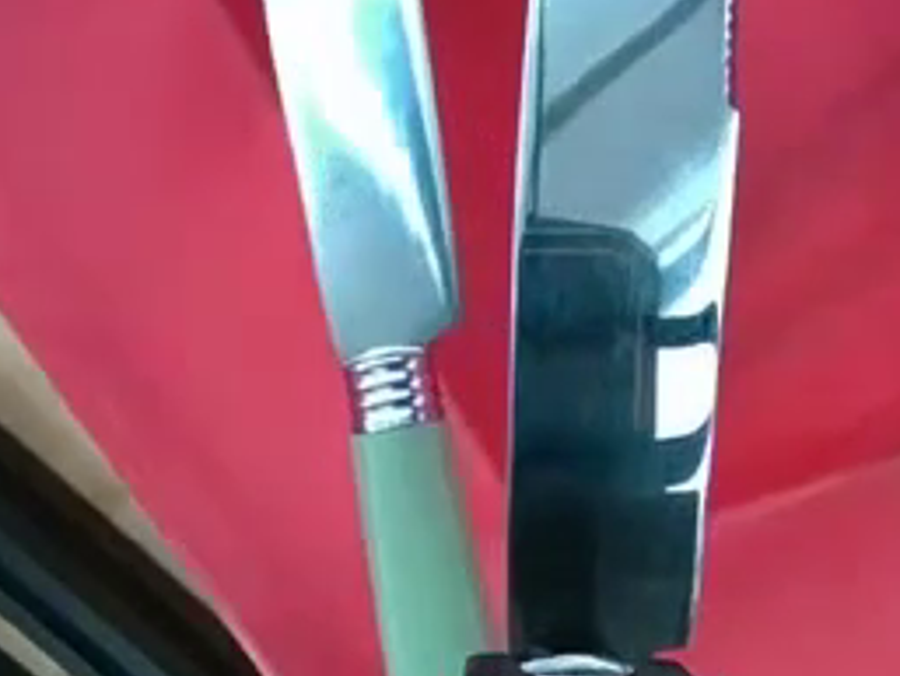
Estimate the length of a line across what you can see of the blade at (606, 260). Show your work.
Real size ≈ 1.8 cm
Endpoints: (520, 257), (727, 266)
Apparent size = √((727 - 520)² + (266 - 257)²) = 207 px
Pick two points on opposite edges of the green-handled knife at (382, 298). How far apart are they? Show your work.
Real size ≈ 1.5 cm
Endpoints: (328, 307), (452, 288)
Apparent size = √((452 - 328)² + (307 - 288)²) = 125 px
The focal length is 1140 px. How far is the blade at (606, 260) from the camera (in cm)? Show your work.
Depth = focal length · real size / apparent size = 1140 · 1.8 / 207 = 9.9 cm
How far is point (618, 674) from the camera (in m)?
0.104
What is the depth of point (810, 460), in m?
0.183
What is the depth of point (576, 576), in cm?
10.4
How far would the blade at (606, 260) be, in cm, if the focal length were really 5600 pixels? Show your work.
Depth = focal length · real size / apparent size = 5600 · 1.8 / 207 = 48.7 cm
